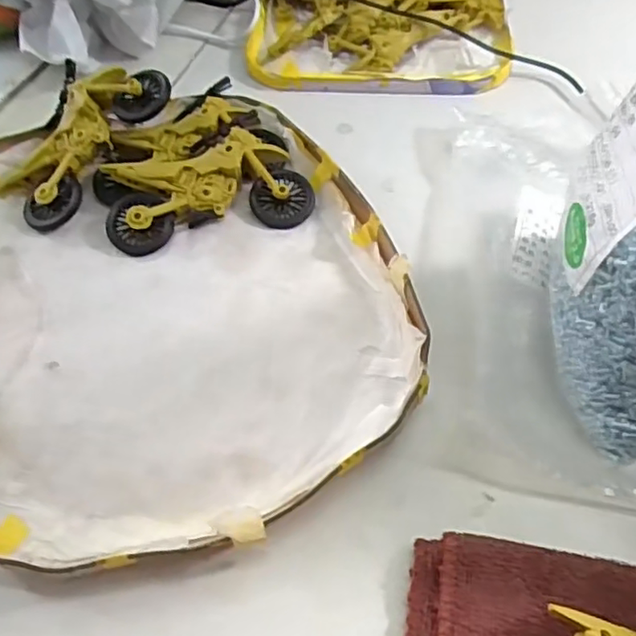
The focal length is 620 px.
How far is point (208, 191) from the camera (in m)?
0.350
